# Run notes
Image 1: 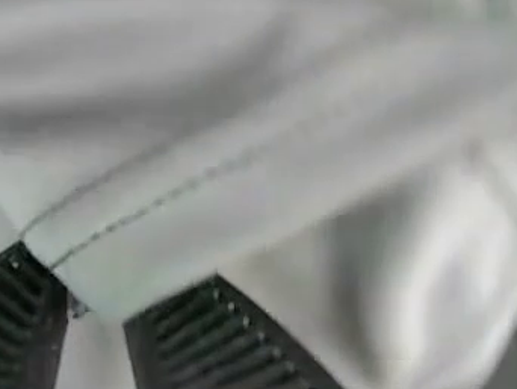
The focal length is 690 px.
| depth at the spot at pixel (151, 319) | 0.122 meters |
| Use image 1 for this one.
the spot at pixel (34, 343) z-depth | 0.111 meters |
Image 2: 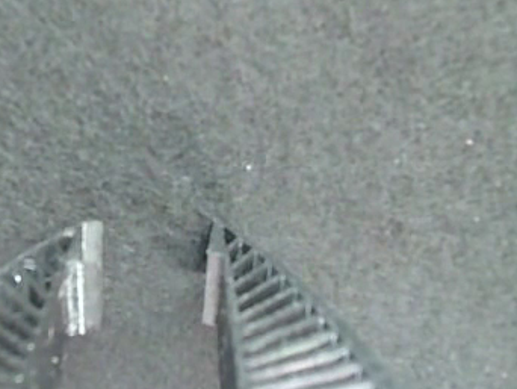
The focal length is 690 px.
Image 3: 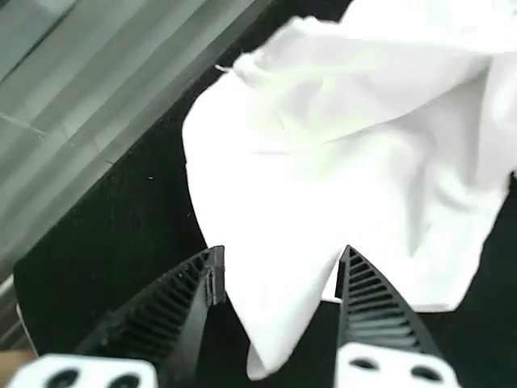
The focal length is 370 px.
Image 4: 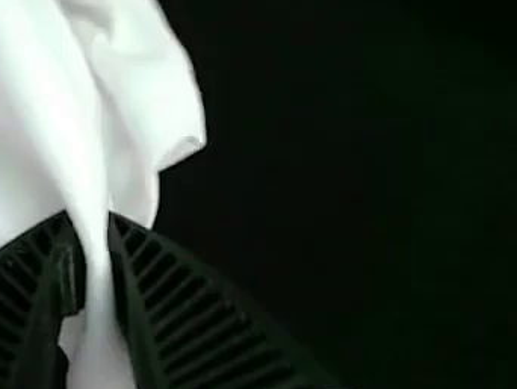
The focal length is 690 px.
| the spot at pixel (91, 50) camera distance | 0.149 meters |
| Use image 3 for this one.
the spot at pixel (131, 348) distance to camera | 0.082 meters |
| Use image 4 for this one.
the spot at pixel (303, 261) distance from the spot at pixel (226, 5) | 0.060 meters |
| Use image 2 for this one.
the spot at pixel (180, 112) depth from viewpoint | 0.140 meters |
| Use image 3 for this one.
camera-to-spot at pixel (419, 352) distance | 0.079 meters |
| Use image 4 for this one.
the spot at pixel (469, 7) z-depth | 0.152 meters |
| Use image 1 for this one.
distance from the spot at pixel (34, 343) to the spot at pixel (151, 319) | 0.021 meters |
